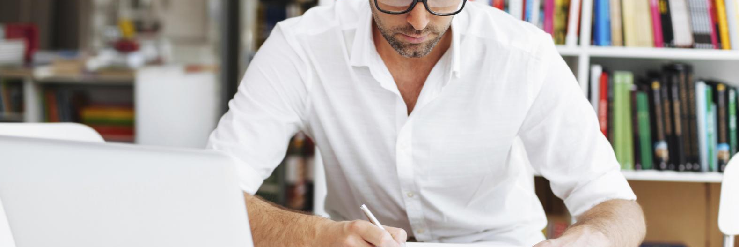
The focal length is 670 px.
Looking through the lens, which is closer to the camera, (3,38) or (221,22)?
(221,22)

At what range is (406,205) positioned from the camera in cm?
147

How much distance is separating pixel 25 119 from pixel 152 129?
48.6 inches

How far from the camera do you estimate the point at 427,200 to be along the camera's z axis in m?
1.47

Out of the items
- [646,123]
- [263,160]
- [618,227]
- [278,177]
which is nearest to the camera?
[618,227]

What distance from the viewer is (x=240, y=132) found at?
133cm

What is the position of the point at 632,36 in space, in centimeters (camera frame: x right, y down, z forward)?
(83, -27, 210)

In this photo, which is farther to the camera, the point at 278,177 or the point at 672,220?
the point at 278,177

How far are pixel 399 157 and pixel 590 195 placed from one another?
394mm

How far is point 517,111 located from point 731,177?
0.46m

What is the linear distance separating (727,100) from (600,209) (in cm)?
110

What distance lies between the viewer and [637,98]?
210 cm

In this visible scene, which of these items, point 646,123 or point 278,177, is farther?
point 278,177

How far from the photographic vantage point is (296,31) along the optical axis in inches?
57.9

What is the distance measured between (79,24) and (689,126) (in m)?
4.78

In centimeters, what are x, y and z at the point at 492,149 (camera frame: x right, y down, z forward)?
(26, 6, 144)

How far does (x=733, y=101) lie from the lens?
2086 mm

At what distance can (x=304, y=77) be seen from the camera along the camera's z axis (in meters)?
1.44

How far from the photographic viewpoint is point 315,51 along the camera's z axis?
1457 mm

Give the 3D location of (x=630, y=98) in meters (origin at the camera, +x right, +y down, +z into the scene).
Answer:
(0.82, -0.08, 2.10)

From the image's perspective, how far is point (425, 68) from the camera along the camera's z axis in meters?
1.45

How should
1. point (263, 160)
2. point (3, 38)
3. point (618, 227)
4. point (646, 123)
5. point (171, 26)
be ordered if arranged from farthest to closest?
point (171, 26)
point (3, 38)
point (646, 123)
point (263, 160)
point (618, 227)

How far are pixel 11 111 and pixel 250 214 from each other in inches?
145
